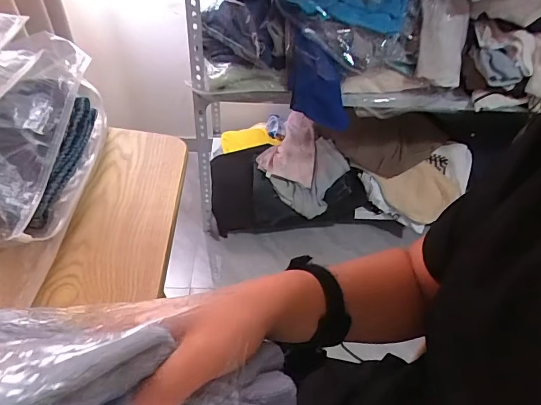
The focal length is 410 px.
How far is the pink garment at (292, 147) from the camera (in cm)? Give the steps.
Edge pixels: (292, 110), (292, 181)
Physical size: about 23.9 cm
Size in the image = 181 - 110 = 71 px
Distance from the camera = focal length * physical size / size in the image = 410 * 23.9 / 71 = 138.0 cm
